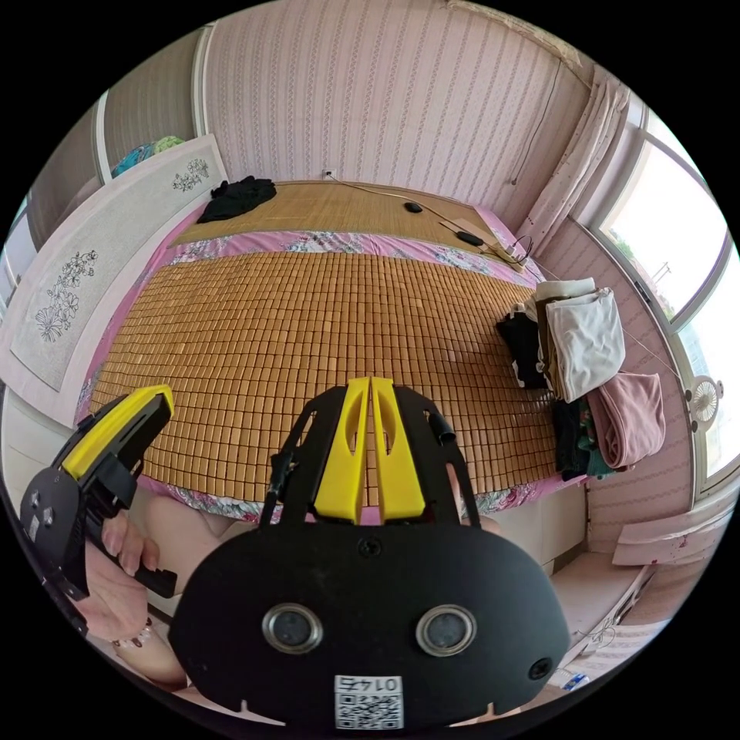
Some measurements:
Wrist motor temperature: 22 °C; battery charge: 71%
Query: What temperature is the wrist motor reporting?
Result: The wrist motor is reporting 22 °C.
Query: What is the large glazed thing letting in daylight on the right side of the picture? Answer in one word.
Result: Window
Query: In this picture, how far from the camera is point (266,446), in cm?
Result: around 42.7 cm
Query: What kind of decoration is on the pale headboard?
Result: It has dark line-drawn flowers on it.
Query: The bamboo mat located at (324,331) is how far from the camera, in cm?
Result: around 58.2 cm
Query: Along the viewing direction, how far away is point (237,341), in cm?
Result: around 53.1 cm
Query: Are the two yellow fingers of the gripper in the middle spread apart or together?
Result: Together, nearly touching
